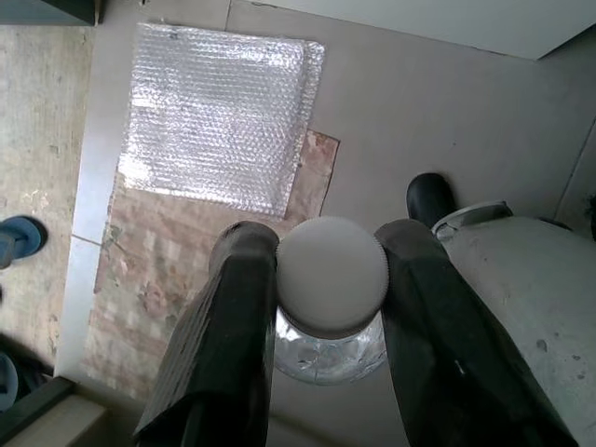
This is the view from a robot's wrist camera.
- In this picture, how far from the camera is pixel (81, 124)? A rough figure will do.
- Looks like 75 cm.
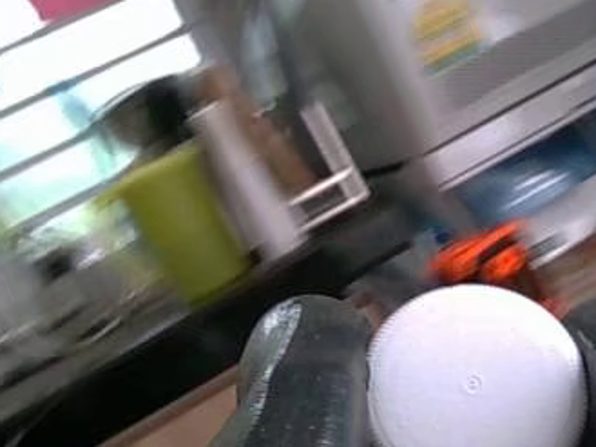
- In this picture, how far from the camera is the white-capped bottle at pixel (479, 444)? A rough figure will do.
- Looks like 8 cm.
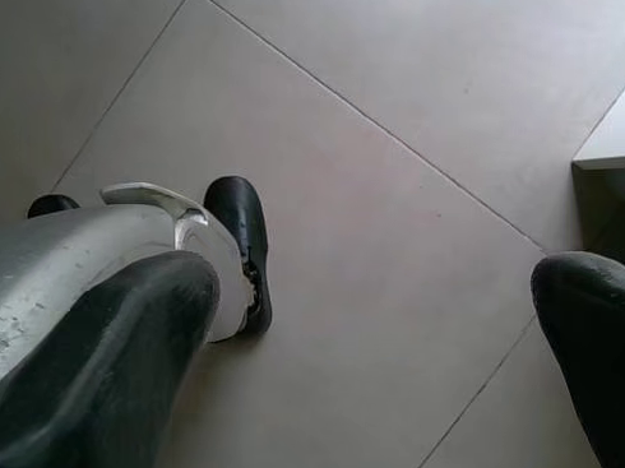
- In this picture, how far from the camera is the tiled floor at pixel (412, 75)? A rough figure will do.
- Looks like 63 cm.
